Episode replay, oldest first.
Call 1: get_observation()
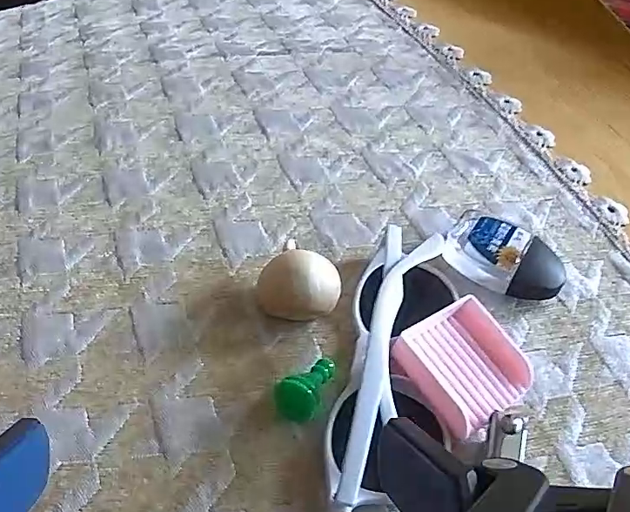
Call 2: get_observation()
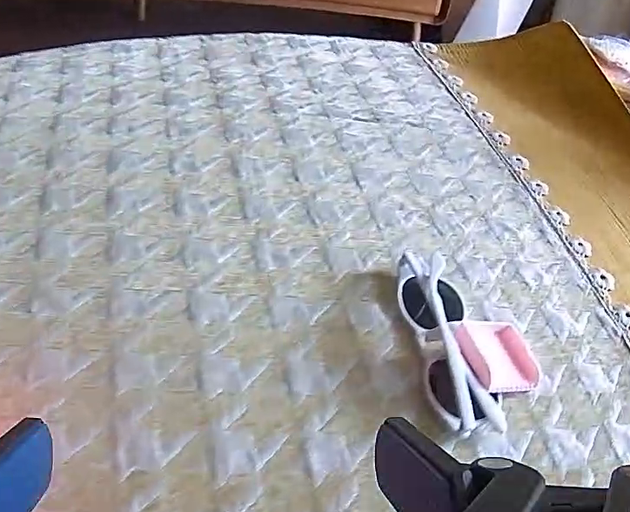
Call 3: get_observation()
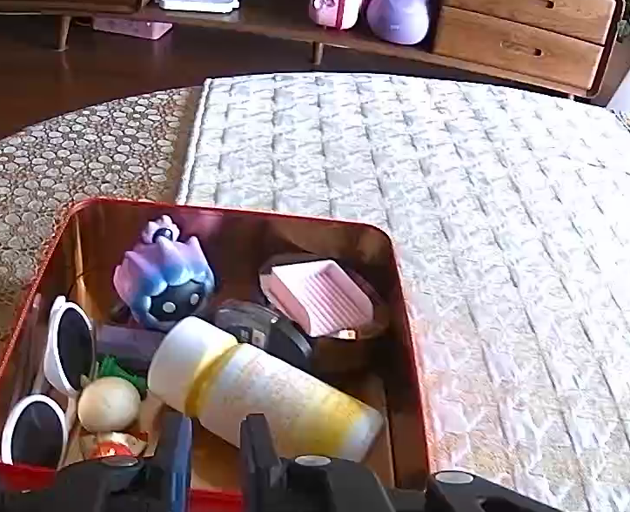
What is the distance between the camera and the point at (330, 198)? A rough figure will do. 508 millimeters from the camera.
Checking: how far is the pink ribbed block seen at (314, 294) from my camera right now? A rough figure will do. Depth: 337 millimeters.
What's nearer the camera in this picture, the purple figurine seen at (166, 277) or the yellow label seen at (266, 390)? Going with the yellow label.
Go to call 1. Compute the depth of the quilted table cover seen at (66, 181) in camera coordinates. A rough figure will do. The quilted table cover seen at (66, 181) sits about 302 millimeters away.
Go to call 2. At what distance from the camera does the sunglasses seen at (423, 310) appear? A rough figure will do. Maybe 374 millimeters.
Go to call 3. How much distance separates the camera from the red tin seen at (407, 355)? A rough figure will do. Roughly 306 millimeters.
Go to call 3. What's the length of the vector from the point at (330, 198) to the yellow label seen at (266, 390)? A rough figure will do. It comes to 251 millimeters.
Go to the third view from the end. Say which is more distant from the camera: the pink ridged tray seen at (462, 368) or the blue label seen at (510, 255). The more distant is the blue label.
